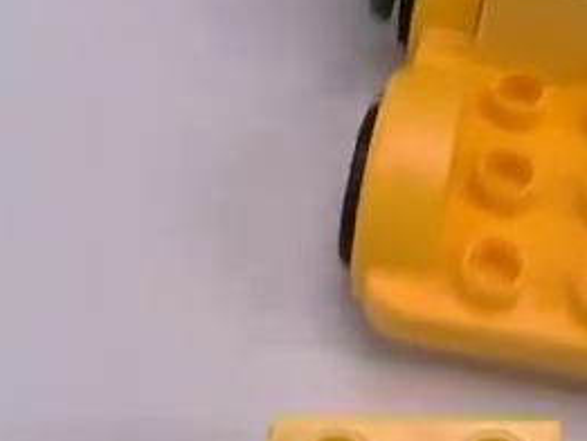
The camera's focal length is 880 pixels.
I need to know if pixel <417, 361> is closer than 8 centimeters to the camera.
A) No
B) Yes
A
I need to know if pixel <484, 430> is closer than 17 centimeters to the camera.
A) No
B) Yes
B
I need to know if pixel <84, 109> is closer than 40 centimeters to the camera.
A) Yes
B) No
A
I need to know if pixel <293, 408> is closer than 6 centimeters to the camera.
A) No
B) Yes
A
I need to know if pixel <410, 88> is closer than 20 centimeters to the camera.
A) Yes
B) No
A
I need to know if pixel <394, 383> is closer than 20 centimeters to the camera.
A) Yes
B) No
A
